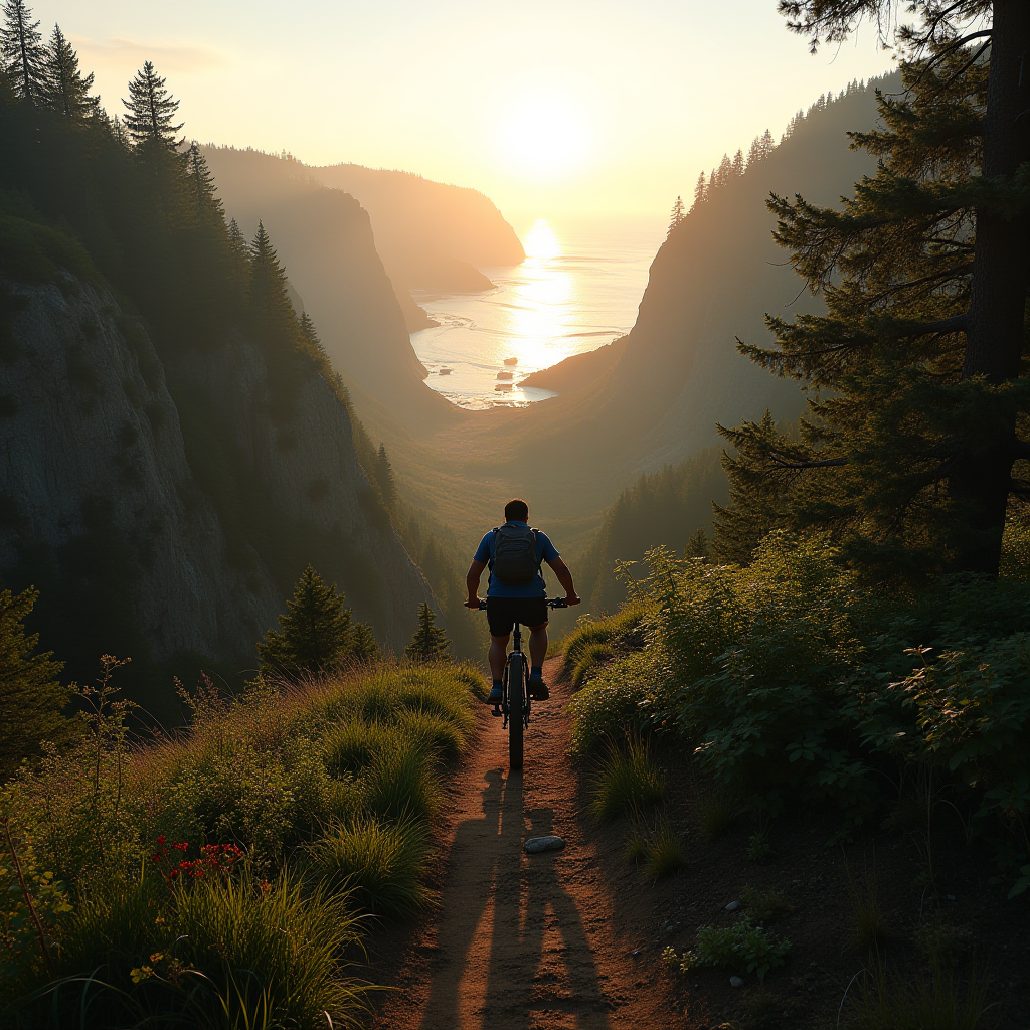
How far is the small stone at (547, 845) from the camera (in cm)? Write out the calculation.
Endpoints: (523, 847), (565, 841)
True size: about 34.9 cm
Size in the image = sqrt((565 - 523)^2 + (847 - 841)^2) = 42 px
Focal length: about 680 px
Depth = focal length * true size / size in the image = 680 * 34.9 / 42 = 565.0 cm
